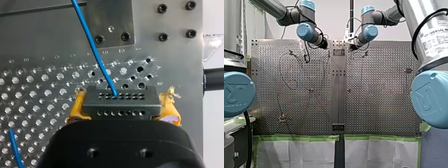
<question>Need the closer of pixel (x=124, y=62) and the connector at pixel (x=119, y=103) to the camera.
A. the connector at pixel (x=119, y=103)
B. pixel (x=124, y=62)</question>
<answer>A. the connector at pixel (x=119, y=103)</answer>
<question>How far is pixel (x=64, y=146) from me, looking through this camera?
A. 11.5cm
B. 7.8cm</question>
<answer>B. 7.8cm</answer>
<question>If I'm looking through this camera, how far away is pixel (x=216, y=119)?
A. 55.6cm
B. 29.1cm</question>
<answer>B. 29.1cm</answer>
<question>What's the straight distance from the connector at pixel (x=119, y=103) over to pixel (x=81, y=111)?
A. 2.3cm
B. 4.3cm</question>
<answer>A. 2.3cm</answer>
